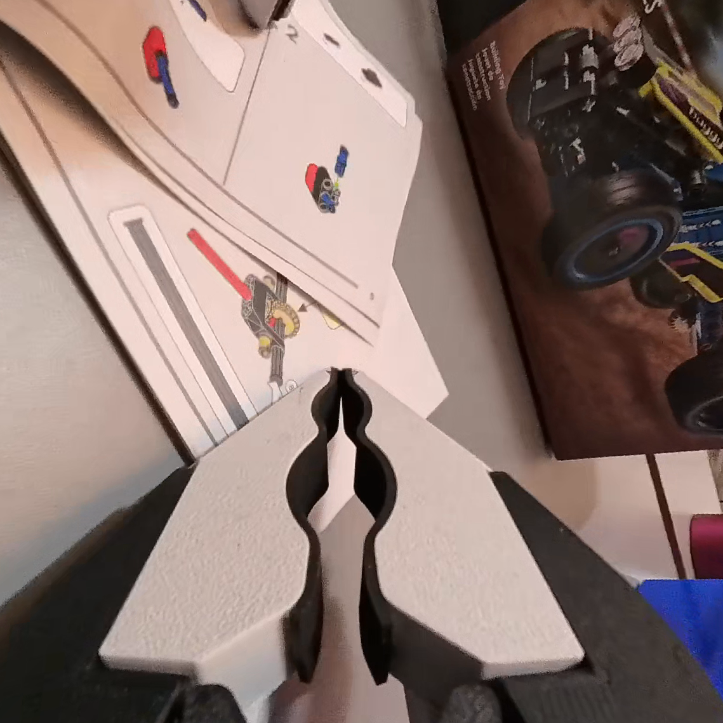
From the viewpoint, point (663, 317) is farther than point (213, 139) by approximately 71 millimeters.
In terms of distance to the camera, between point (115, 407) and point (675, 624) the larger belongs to point (675, 624).
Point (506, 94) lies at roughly 231 millimeters from the camera.
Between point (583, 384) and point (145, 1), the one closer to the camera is point (145, 1).
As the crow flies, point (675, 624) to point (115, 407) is 291 millimeters.
